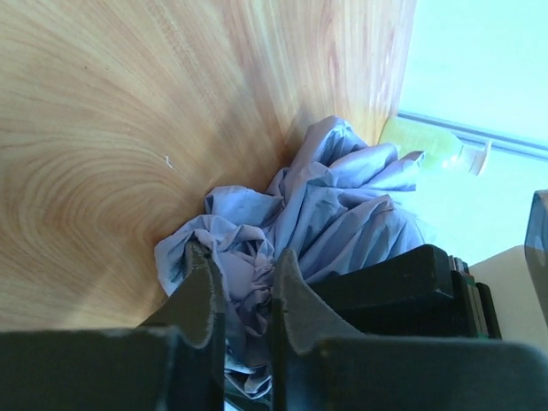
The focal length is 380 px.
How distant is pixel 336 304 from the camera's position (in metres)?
0.171

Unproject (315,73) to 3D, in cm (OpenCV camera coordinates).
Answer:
(2.9, -9.4, 27.5)

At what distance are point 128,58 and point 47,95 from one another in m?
0.029

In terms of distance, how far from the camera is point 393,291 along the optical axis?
0.514ft

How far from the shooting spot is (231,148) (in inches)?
7.57

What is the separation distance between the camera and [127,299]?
0.150m

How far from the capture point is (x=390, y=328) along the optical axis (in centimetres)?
16.9

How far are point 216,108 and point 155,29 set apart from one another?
0.169 ft

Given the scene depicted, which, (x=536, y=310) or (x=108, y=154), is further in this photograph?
(x=536, y=310)

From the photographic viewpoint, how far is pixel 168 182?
15.1cm

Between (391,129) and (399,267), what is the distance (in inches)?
24.20

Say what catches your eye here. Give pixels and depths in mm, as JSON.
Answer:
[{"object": "umbrella", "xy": [333, 217], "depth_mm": 214}]

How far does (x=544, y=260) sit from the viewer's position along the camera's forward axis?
0.124 meters

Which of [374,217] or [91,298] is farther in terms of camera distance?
[374,217]

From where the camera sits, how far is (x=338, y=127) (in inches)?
9.94

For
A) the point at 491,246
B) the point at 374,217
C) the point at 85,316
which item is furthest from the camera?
the point at 491,246

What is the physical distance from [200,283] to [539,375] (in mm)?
79

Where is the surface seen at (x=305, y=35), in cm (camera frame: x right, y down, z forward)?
(1.9, -10.4, 23.6)
